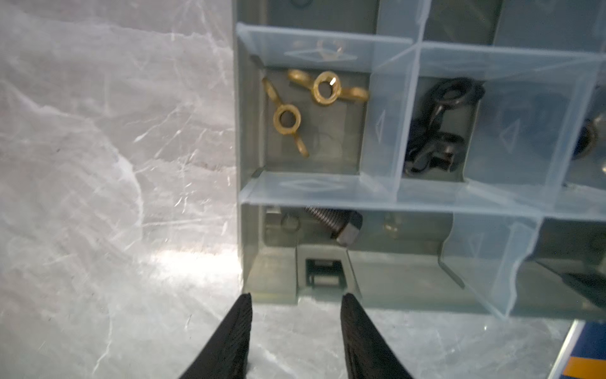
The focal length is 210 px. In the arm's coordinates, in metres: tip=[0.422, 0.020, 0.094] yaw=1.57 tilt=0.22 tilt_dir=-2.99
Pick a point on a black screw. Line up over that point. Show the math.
Black screw: pixel (341, 226)
Spot straight below the gripper: (297, 229)
Offset right in the image ≈ 0.030 m
Offset up in the image ≈ 0.012 m
Image right, in the arm's axes = (cos(yaw), sin(yaw)) = (cos(1.57), sin(1.57)) = (0.001, 1.000)
Image up, in the arm's axes = (-sin(yaw), cos(yaw)) = (-1.000, 0.001)
Move = offset right * image right + offset up * image up = 0.030 * (0.001, 1.000) + 0.012 * (-1.000, 0.001) = (-0.012, 0.030) m
New position = tip + move = (0.422, 0.020) + (-0.012, 0.030) = (0.410, 0.050) m
Length of the move = sqrt((-0.012)^2 + 0.030^2) = 0.032 m
Lined up to begin with (within 0.02 m)? 0.032 >= 0.02, so no
